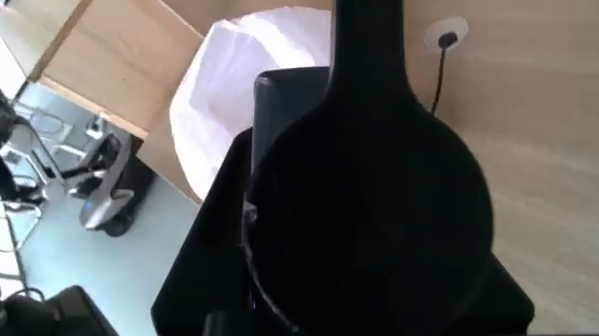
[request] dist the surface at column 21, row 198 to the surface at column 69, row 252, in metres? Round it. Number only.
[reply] 0.68
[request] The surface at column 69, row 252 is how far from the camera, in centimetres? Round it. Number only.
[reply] 214
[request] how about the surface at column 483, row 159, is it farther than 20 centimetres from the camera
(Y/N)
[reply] Y
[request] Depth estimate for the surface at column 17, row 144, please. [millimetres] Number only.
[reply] 1507
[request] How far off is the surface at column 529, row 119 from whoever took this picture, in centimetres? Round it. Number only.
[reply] 40
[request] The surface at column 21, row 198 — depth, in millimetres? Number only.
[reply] 2404
